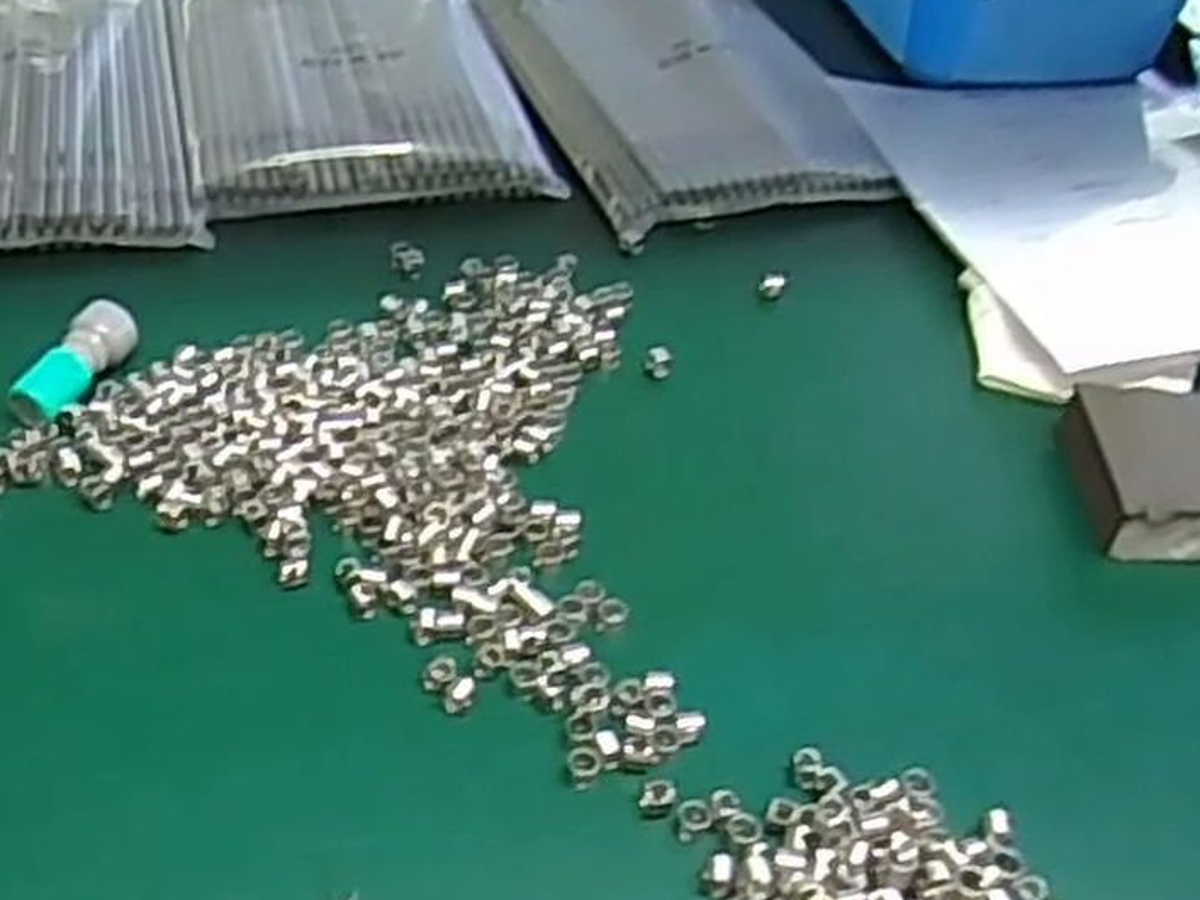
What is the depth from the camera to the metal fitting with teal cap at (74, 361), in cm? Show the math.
Edge pixels: (19, 419), (128, 310)
True size parallel to the image plane ≈ 6.3 cm
Size in pixels = √((128 − 19)² + (419 − 310)²) = 154 px
Focal length ≈ 1350 px
Distance = focal length × true size / size in pixels = 1350 × 6.3 / 154 = 55.2 cm
